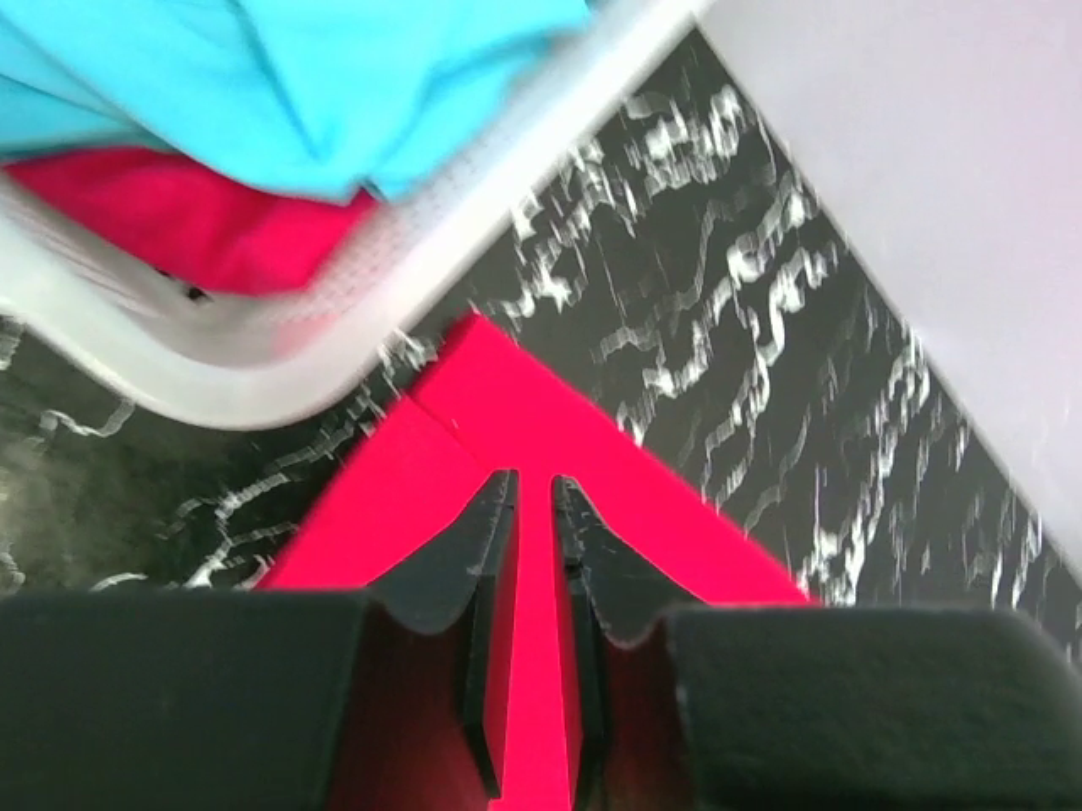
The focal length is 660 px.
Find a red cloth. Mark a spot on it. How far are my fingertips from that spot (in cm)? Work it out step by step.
Where the fingertips would meet: at (535, 497), depth ≈ 14.9 cm
Red cloth: at (212, 232), depth ≈ 21.9 cm
Ahead = object depth - fingertip depth = 21.9 - 14.9 = 7.0 cm
Right of the fingertips ≈ -10.9 cm
Down from the fingertips ≈ -7.9 cm
Distance = sqrt(ahead^2 + right^2 + down^2) = sqrt(7.0^2 + (-10.9)^2 + (-7.9)^2) = 15.2 cm
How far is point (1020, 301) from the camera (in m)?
0.429
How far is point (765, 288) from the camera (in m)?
0.414
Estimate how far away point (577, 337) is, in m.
0.334
